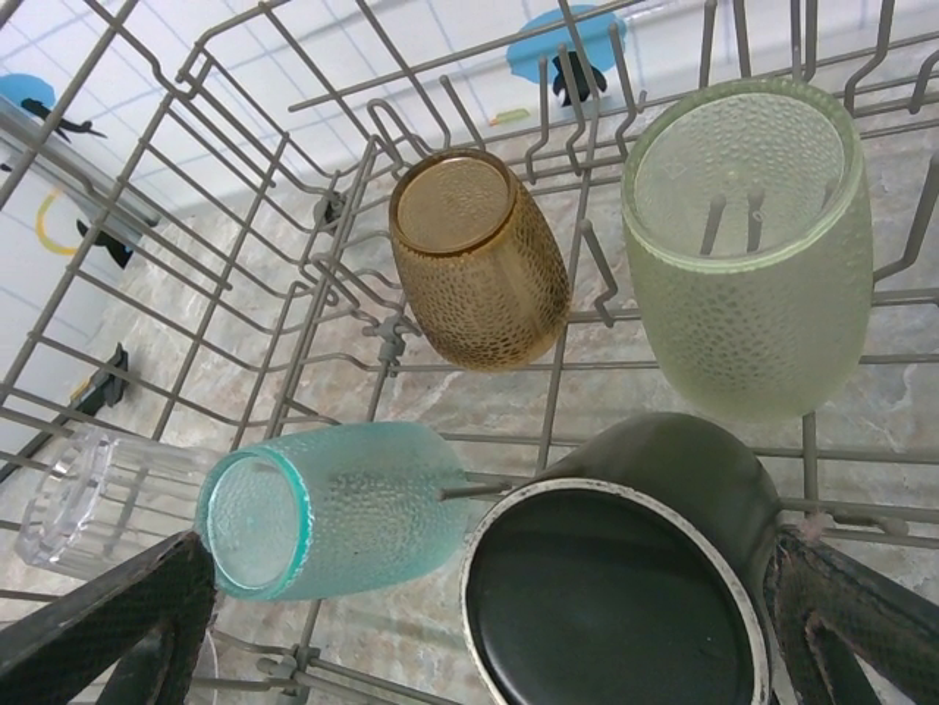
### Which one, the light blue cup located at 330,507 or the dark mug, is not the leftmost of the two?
The dark mug.

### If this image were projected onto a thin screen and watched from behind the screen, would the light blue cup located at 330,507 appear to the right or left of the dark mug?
Right.

